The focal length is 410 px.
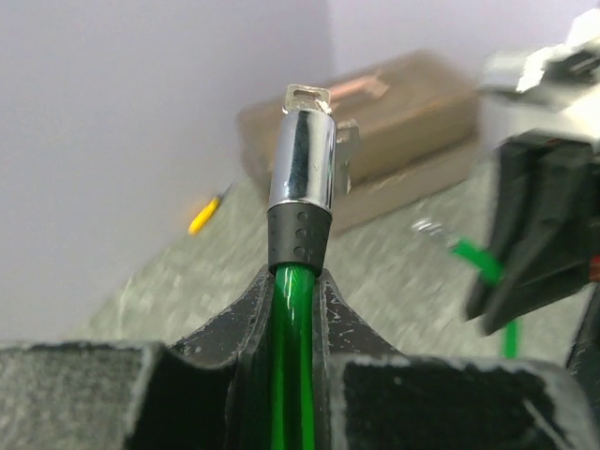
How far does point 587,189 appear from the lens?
225mm

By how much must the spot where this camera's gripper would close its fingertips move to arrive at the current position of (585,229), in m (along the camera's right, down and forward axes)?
(0.175, -0.016, 0.089)

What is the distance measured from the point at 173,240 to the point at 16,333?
0.304 metres

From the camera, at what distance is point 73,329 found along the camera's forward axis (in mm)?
735

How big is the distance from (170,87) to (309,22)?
15.35 inches

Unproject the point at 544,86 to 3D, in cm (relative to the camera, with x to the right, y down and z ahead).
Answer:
(14.1, -8.0, 22.5)

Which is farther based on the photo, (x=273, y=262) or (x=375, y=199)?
(x=375, y=199)

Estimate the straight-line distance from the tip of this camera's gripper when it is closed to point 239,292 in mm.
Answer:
598

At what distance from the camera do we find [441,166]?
75.3 cm

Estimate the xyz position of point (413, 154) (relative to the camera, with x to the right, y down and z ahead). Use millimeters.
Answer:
(205, -127, 719)

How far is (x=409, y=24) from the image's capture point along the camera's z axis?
83.8 cm

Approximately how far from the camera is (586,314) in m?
0.594

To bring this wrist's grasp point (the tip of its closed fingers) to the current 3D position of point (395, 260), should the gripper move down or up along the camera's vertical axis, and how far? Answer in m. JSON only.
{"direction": "down", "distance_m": 0.045}

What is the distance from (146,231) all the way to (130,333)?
0.641 feet

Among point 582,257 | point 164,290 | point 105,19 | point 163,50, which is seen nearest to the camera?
point 582,257

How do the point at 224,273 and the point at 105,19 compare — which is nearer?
the point at 105,19

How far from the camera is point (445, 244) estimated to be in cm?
72.7

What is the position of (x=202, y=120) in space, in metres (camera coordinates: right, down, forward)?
(-0.188, -0.204, 0.798)

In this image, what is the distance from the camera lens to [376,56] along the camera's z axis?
94.0 cm

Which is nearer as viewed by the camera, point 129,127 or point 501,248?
point 501,248

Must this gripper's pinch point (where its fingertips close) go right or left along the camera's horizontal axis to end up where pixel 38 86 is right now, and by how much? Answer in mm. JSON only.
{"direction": "left", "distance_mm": 357}

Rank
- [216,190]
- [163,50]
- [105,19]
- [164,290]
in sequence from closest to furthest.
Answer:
[105,19], [163,50], [164,290], [216,190]

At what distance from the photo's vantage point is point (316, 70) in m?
1.000

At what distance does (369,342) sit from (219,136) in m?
0.814

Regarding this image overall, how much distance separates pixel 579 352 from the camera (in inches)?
22.05

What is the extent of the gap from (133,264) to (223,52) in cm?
44.3

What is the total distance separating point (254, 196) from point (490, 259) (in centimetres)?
68.4
